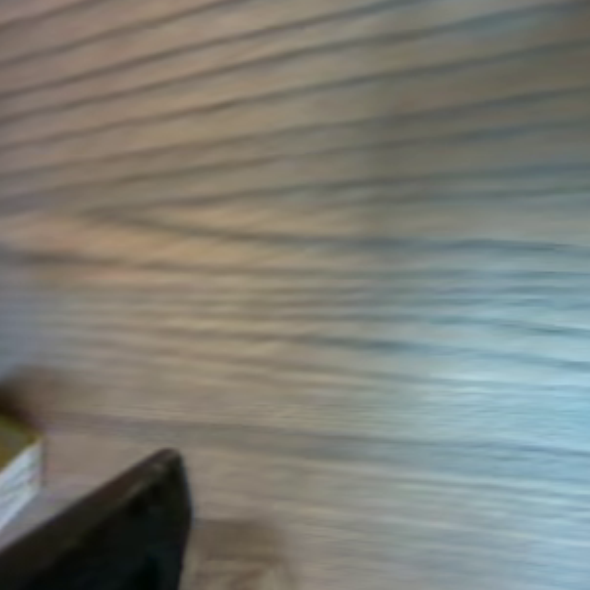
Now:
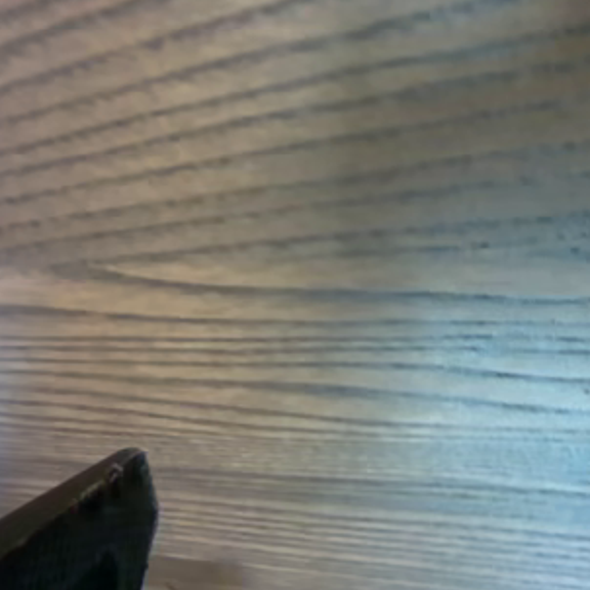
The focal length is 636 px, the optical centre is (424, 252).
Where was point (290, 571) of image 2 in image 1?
[325, 531]
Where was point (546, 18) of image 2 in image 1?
out of view
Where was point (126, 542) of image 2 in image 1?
on the gripper
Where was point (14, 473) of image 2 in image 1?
[45, 427]
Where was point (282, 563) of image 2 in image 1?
[317, 523]
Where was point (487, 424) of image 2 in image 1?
[539, 383]
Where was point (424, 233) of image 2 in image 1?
[483, 177]
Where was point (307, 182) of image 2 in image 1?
[358, 121]
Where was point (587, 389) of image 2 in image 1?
out of view
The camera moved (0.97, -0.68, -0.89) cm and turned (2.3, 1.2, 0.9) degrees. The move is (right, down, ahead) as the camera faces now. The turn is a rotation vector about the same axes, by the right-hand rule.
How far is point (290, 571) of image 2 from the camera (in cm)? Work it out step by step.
In image 1: (325, 531)
Lens distortion: small
With the camera's turn undone = (325, 531) rotated by (-2.3, -1.2, -0.9) degrees = (314, 565)
Parallax in x = 314 - 290 = 24 px
Pixels from centre = 314 - 424 = -110 px
Depth = (focal length * move right - pixels from centre * move ahead) / parallax = (636 * 0.97 - (-110) * (-0.89)) / 24 = (616.92 - 97.9) / 24 = 519.02 / 24 = 21.6 cm
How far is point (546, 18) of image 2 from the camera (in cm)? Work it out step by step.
In image 1: out of view, so can't triangulate
Depth by eye ≈ 12.6 cm
